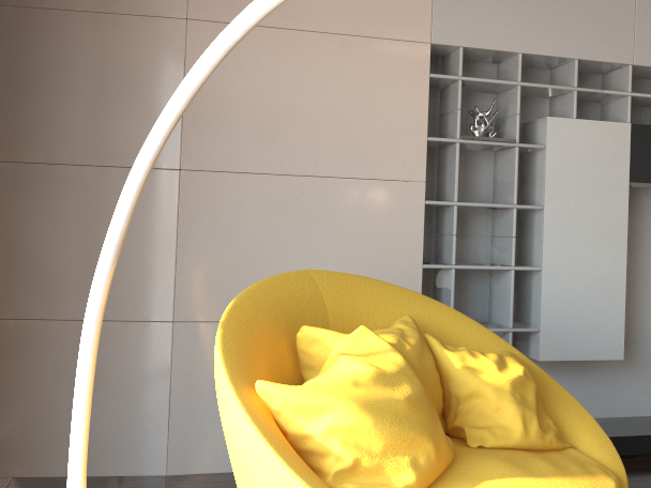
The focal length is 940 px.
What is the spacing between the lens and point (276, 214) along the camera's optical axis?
4598 mm

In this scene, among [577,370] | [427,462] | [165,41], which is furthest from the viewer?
[577,370]

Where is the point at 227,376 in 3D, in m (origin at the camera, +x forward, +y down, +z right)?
(2.59, 0.35, -0.25)

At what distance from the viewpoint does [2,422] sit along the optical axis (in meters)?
4.56

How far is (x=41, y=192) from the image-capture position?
4.54 metres

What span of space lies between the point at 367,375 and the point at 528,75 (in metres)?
2.94

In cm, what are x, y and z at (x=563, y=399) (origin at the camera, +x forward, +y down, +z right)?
(344, 59, 88)

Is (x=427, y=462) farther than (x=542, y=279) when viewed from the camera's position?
No

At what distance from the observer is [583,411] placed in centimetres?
341

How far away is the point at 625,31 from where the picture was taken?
485 cm

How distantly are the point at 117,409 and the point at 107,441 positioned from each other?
0.15 metres

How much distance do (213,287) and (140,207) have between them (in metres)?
0.49

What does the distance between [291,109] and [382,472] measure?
241cm

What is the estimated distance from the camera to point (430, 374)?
313 centimetres

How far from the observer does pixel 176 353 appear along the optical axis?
4.55 m

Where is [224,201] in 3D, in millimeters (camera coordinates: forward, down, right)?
(4563, -199, -457)

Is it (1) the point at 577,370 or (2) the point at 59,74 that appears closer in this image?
(2) the point at 59,74

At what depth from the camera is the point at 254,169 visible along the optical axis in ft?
15.0

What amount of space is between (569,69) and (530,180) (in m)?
0.64

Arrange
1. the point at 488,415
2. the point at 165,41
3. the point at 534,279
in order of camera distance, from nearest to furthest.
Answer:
the point at 488,415 → the point at 165,41 → the point at 534,279

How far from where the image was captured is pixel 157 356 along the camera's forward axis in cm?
455

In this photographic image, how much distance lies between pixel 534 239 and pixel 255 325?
7.90 ft

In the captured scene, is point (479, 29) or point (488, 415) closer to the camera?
point (488, 415)
